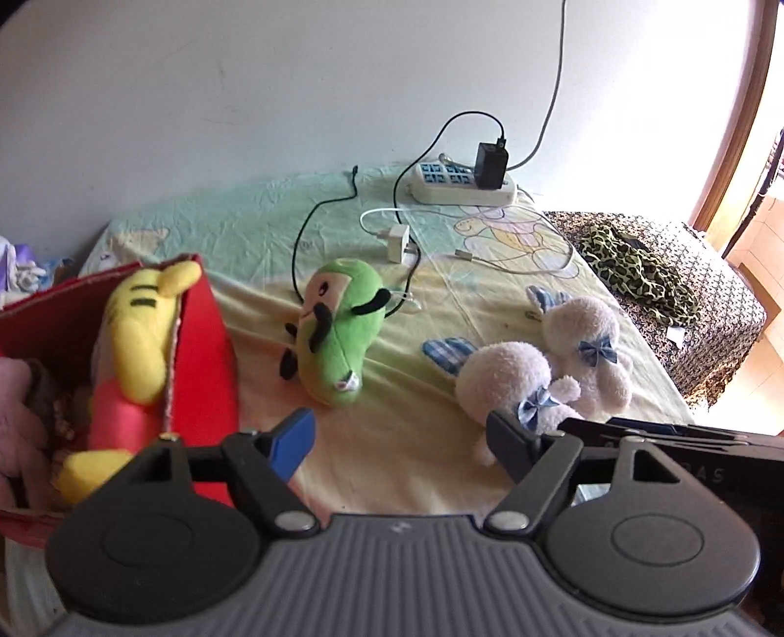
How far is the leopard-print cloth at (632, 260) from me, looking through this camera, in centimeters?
64.2
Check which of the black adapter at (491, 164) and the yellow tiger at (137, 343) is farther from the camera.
black adapter
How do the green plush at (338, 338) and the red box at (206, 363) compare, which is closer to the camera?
red box
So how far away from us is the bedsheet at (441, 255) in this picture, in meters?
0.462
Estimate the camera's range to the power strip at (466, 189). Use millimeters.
529
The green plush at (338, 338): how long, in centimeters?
12.5
